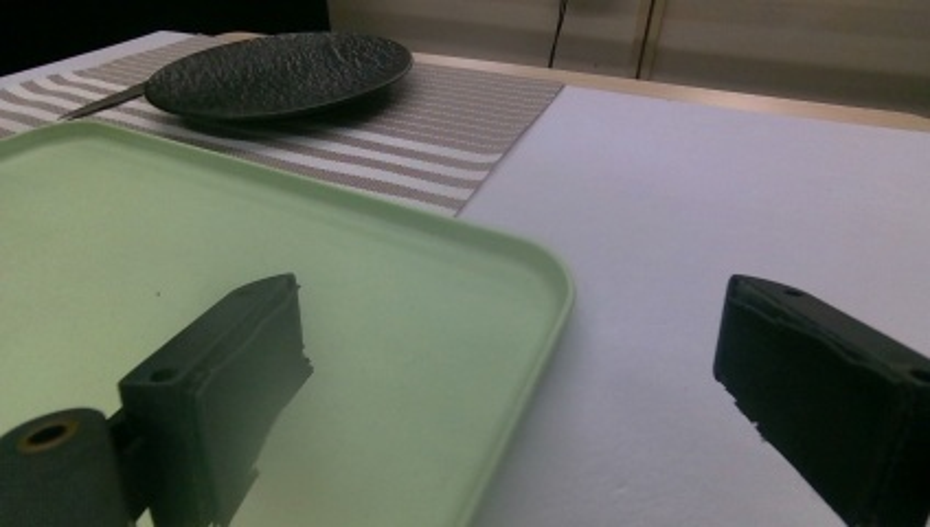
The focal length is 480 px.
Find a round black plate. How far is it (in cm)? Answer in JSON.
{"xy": [281, 75], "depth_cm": 40.0}
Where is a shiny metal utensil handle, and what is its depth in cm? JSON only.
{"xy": [95, 104], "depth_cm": 38.8}
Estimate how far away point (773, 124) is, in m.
0.332
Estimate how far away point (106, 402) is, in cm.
16.7
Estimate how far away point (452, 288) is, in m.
0.207
